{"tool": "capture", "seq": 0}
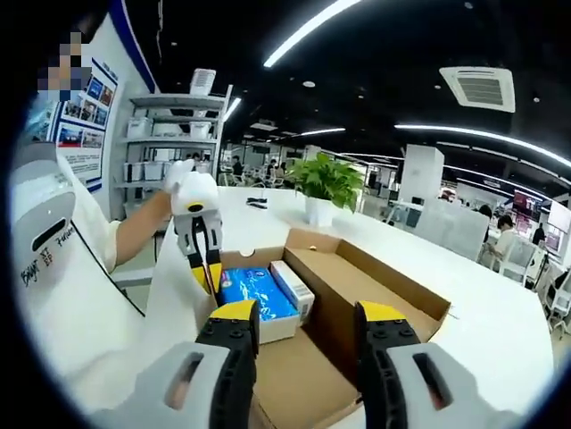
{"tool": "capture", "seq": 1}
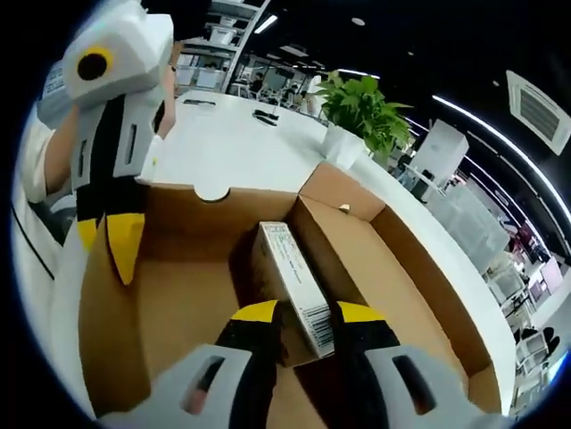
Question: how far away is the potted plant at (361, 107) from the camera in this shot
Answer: Around 48.2 cm

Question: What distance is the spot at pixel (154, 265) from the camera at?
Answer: Around 13.8 cm

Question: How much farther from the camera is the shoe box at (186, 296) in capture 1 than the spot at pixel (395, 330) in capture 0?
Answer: 6.6 cm

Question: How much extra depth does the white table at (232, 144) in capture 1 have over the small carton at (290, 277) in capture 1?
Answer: Around 30.3 cm

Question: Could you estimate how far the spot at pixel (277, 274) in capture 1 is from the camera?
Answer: Around 12.9 cm

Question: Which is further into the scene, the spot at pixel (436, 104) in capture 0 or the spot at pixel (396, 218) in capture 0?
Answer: The spot at pixel (396, 218) in capture 0

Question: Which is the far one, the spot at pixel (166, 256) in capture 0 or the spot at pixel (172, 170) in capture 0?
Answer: The spot at pixel (166, 256) in capture 0

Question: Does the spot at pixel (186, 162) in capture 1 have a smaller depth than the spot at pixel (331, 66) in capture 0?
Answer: Yes

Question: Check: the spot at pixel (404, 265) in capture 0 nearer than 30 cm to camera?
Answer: No

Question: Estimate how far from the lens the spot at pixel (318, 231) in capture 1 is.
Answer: Around 14.3 cm

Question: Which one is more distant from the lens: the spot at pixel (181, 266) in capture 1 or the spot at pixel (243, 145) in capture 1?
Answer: The spot at pixel (243, 145) in capture 1

